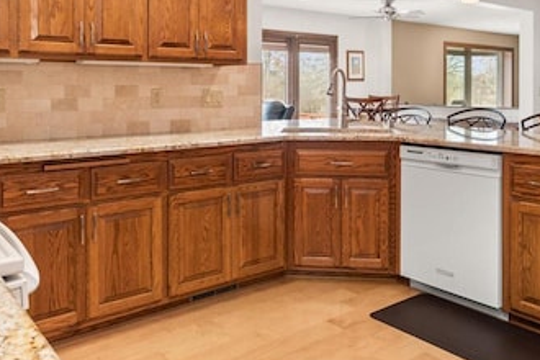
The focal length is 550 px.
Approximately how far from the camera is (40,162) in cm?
241

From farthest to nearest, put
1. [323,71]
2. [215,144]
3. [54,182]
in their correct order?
1. [323,71]
2. [215,144]
3. [54,182]

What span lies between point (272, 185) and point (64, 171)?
124 centimetres

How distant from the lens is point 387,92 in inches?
366

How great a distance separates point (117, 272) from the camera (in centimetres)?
272

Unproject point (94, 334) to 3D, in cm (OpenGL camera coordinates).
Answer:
(-85, -74, -272)

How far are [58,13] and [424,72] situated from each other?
27.7 ft

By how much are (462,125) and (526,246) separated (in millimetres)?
1858

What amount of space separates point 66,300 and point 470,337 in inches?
74.7

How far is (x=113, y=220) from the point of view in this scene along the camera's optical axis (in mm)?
2674

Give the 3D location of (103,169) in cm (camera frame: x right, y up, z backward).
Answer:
(-80, 6, -260)

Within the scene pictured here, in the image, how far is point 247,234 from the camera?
3192 mm

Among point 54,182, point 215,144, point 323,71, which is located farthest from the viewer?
point 323,71

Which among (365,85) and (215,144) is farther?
(365,85)

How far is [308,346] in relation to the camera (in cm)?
261

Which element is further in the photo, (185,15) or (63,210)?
(185,15)

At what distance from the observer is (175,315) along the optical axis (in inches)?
116

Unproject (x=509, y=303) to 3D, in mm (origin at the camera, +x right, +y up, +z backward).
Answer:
(1182, -599, -2810)

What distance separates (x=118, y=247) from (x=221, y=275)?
0.65 meters

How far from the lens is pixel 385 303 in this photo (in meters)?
3.09

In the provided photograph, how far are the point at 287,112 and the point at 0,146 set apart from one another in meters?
5.18

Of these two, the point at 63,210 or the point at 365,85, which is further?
the point at 365,85

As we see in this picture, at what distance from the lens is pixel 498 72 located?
471 inches
